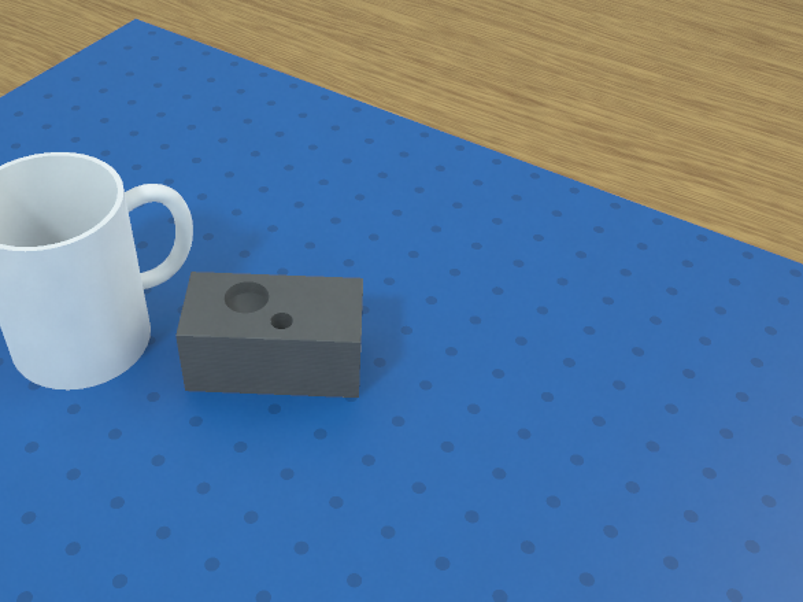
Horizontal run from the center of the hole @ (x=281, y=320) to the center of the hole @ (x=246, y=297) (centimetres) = 2.7
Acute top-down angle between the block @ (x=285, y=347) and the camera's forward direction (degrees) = 87
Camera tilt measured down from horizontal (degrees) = 45
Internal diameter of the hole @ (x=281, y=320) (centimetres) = 1.2
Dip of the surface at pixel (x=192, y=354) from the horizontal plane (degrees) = 90
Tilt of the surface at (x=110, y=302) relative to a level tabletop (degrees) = 90
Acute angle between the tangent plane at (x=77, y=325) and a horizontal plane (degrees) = 90
